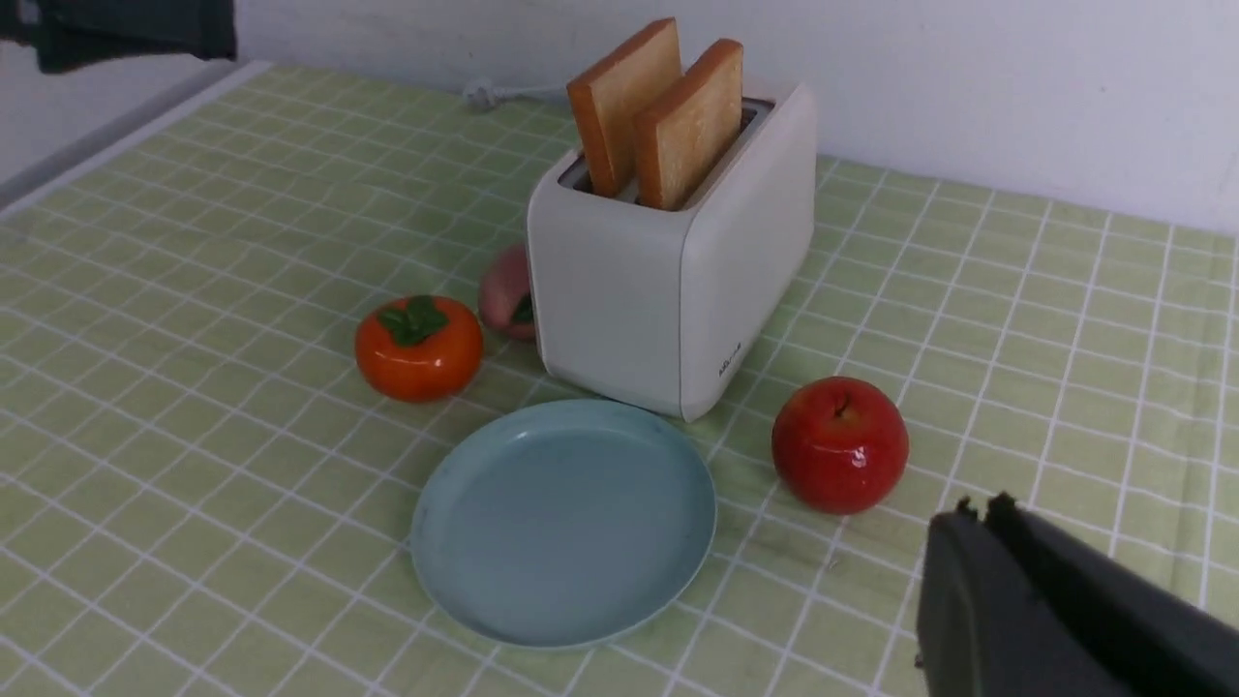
The apple at (840,432) is at a depth of 51 centimeters.
The plate is roughly 19 centimeters across.
From the image, the width of the apple at (840,432) is estimated at 8 centimeters.
As the crow flies, the toast at (685,129) to the apple at (840,432) is 20 centimeters.
Along the camera's viewing axis, the plate is 56 centimeters out.
